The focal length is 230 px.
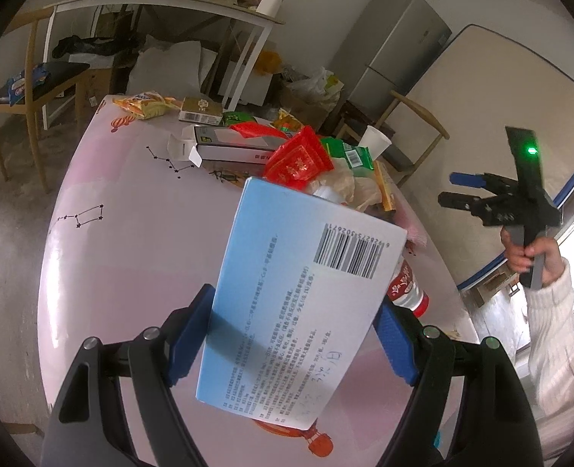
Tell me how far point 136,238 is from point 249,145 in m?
0.168

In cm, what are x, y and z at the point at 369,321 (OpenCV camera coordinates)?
(3.6, 3.9, 9.3)

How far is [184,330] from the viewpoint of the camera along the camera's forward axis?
7.4 centimetres

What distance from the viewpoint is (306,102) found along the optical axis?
149.0cm

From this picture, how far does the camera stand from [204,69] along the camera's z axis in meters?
1.103

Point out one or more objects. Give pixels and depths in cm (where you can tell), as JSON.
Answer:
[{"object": "light blue carton", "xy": [302, 300], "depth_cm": 9.2}, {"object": "green packet", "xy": [348, 152]}, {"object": "small carton", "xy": [200, 110], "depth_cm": 33.1}, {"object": "red-labelled bottle", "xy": [407, 289], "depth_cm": 22.6}, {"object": "orange snack bag", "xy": [146, 104], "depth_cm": 27.5}, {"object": "fridge", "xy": [398, 56], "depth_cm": 136.1}]

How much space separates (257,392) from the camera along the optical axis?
95 millimetres

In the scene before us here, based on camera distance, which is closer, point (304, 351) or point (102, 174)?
point (304, 351)

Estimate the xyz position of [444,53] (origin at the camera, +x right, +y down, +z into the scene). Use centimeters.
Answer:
(132.2, -151.0, 118.6)

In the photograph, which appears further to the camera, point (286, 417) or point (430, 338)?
point (286, 417)

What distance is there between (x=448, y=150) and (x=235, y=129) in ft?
5.243

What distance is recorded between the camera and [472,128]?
3.579 ft

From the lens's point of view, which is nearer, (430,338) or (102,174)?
(430,338)

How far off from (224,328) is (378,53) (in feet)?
6.735

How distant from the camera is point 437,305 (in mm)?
339

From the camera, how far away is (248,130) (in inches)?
10.99

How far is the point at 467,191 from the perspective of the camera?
1153mm

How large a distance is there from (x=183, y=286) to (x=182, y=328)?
0.121 meters
